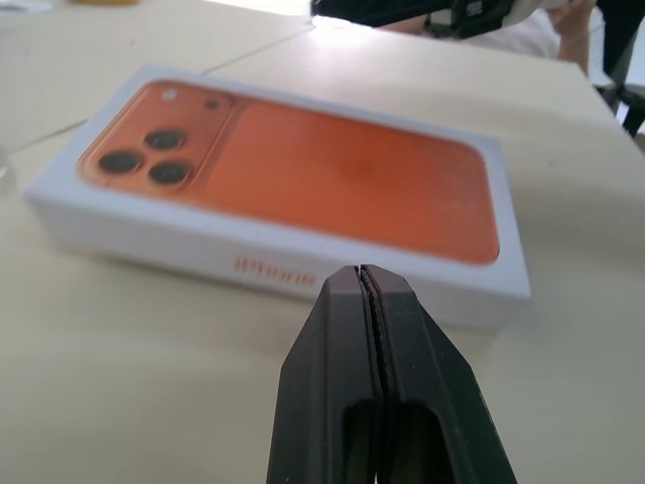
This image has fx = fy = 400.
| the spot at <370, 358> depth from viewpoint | 0.063 m |
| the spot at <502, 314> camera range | 0.150 m |
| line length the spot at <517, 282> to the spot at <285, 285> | 0.084 m |
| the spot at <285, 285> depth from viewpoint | 0.149 m |
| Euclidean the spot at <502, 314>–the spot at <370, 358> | 0.106 m |
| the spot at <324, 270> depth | 0.139 m |
